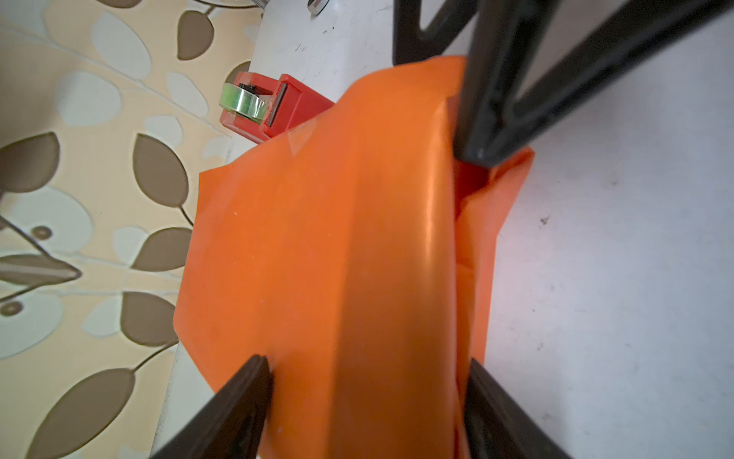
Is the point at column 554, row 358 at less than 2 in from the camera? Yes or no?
no

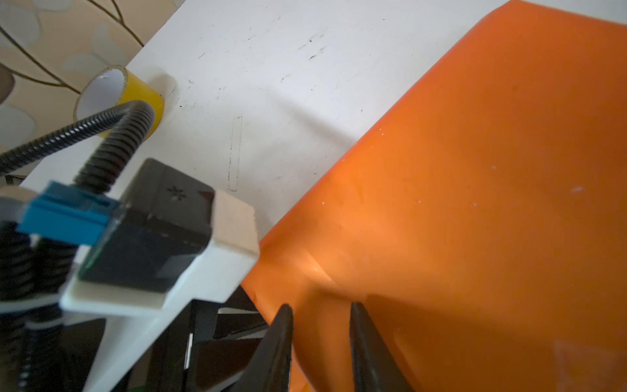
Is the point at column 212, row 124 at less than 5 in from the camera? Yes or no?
no

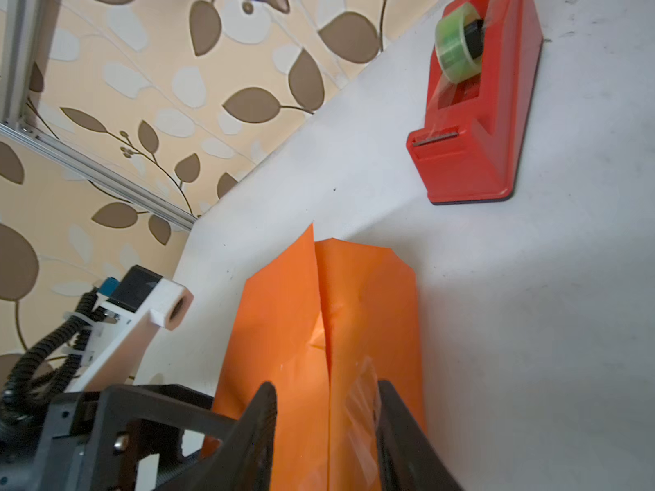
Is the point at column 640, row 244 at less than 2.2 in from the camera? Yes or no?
no

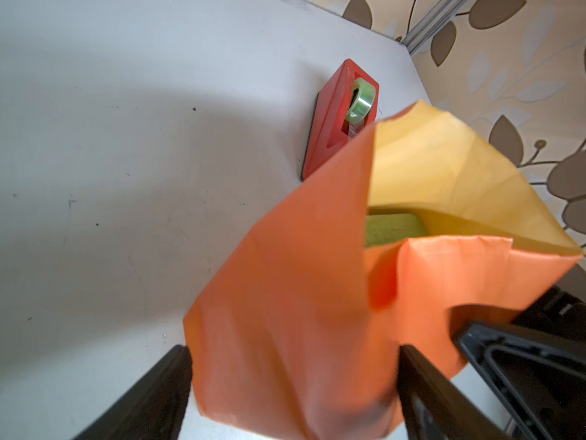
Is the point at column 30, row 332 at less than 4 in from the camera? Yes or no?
no

